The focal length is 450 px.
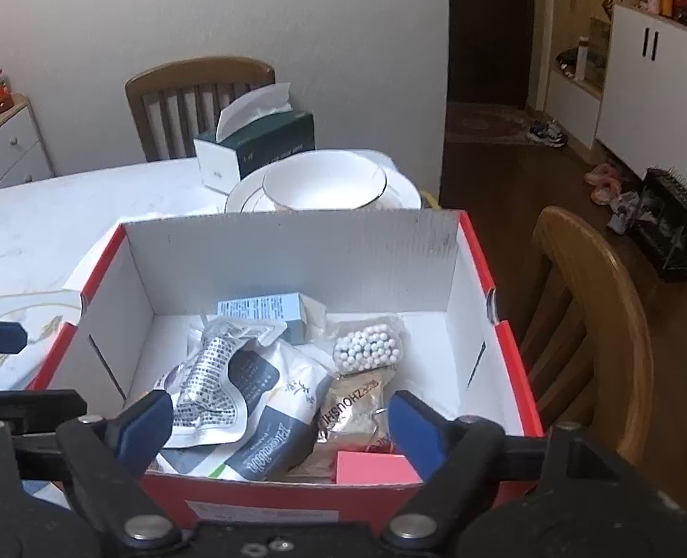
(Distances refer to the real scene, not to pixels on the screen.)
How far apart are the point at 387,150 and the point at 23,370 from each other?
1.214m

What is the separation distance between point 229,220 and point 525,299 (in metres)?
0.437

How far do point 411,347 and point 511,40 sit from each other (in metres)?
2.920

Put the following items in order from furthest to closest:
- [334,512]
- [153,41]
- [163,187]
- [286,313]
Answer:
1. [153,41]
2. [163,187]
3. [286,313]
4. [334,512]

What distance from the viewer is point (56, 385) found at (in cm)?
22.8

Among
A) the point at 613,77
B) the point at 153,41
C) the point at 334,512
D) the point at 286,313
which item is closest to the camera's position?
the point at 334,512

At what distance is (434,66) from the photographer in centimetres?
118.9

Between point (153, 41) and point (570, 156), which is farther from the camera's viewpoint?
point (570, 156)

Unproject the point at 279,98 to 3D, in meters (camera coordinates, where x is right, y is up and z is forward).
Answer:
(-0.083, 0.251, 0.583)

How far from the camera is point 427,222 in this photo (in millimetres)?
340

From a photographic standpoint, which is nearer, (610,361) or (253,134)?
(610,361)

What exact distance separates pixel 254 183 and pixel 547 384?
17.11 inches

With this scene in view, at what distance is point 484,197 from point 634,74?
1.056 metres

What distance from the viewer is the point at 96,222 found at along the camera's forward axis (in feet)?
1.756

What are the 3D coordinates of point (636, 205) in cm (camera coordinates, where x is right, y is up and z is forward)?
(140.5, 35.0, 178.1)

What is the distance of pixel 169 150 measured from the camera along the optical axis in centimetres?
126.3

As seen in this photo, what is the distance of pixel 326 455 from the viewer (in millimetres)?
264

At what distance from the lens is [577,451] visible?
0.264 ft

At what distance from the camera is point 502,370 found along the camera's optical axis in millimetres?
237

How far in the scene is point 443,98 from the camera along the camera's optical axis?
1259mm

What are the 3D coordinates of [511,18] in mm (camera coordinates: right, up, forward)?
(1150, 1686, 2433)

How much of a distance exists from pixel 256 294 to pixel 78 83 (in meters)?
1.164

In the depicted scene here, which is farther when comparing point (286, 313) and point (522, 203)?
point (522, 203)
